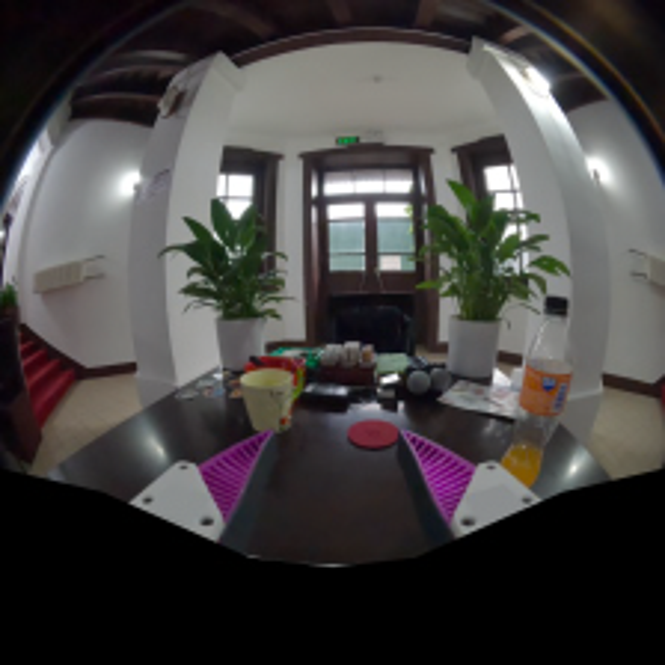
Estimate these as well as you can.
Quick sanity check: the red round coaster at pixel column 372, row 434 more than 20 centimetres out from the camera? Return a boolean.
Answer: True
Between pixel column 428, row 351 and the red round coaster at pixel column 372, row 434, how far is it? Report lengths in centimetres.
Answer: 352.5 centimetres
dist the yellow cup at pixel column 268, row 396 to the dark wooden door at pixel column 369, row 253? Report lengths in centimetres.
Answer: 363.7 centimetres
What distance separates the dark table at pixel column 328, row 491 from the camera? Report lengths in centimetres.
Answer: 28.0 centimetres
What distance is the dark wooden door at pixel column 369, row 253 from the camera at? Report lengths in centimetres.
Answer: 375.0 centimetres
